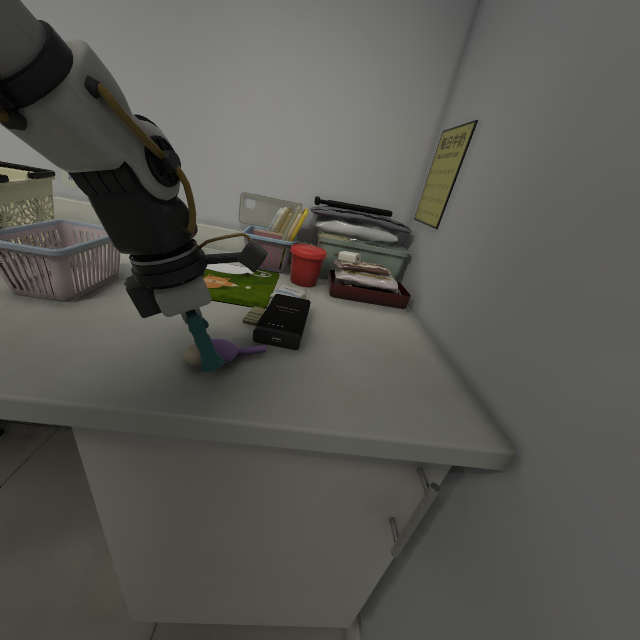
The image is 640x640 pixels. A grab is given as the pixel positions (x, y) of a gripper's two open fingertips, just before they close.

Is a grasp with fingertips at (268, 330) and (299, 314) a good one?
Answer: No

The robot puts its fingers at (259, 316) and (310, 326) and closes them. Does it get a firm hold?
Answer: Yes

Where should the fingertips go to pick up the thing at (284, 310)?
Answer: [[259, 316], [310, 326]]

